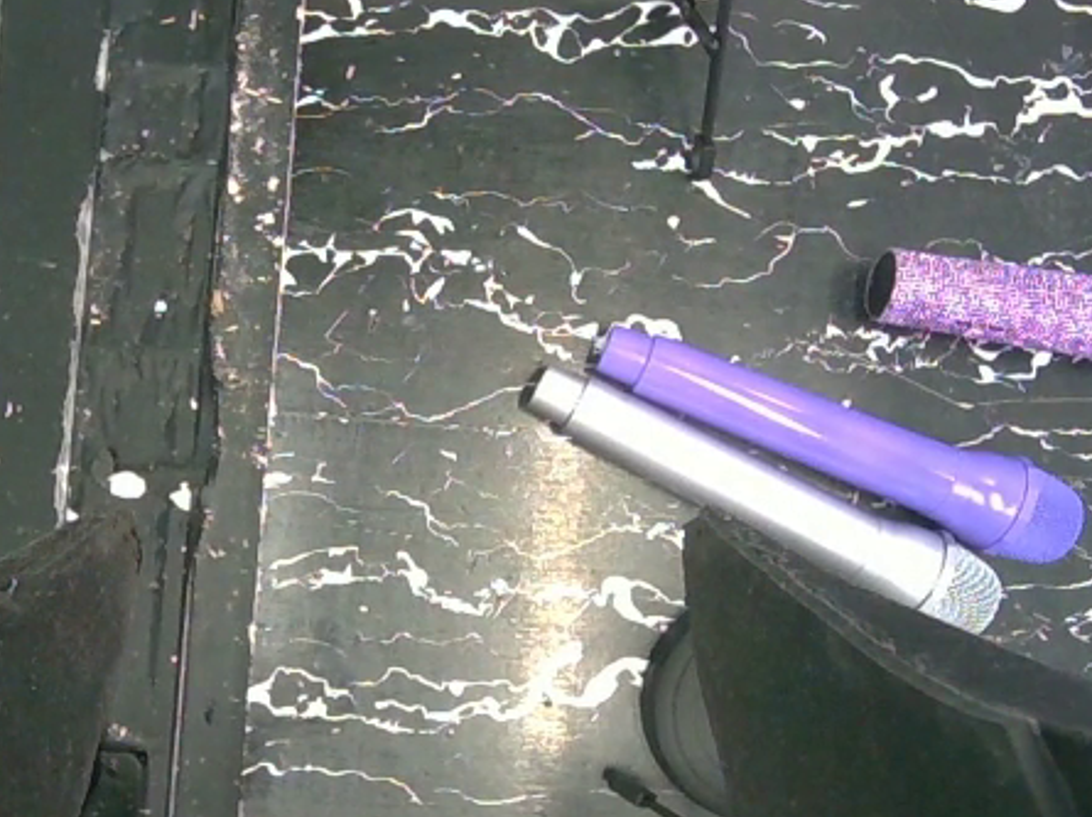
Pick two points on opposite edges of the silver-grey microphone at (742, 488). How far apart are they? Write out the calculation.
True size ~ 23.6 cm
Opposite edges: (525, 391), (997, 603)
Size in the image = sqrt((997 - 525)**2 + (603 - 391)**2) = 517 px
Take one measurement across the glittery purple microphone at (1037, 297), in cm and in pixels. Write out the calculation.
True size ~ 3.7 cm
Opposite edges: (1030, 348), (1042, 270)
Size in the image = sqrt((1042 - 1030)**2 + (348 - 270)**2) = 79 px
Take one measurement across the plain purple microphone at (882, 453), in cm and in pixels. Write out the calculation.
True size ~ 23.5 cm
Opposite edges: (602, 333), (1075, 536)
Size in the image = sqrt((1075 - 602)**2 + (536 - 333)**2) = 515 px
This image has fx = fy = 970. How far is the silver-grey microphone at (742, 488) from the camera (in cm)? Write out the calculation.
Depth = focal length * true size / size in the image = 970 * 23.6 / 517 = 44.3 cm
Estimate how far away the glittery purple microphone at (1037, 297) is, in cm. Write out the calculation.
Depth = focal length * true size / size in the image = 970 * 3.7 / 79 = 45.4 cm
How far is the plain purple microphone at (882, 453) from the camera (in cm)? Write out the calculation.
Depth = focal length * true size / size in the image = 970 * 23.5 / 515 = 44.3 cm
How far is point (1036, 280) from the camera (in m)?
0.454
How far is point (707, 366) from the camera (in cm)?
45.6
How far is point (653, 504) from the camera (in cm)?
48.0
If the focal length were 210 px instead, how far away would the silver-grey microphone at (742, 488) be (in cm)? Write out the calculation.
Depth = focal length * true size / size in the image = 210 * 23.6 / 517 = 9.6 cm
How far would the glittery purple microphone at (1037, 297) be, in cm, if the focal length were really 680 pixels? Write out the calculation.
Depth = focal length * true size / size in the image = 680 * 3.7 / 79 = 31.8 cm
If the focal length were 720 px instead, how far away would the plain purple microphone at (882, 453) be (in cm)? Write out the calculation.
Depth = focal length * true size / size in the image = 720 * 23.5 / 515 = 32.9 cm
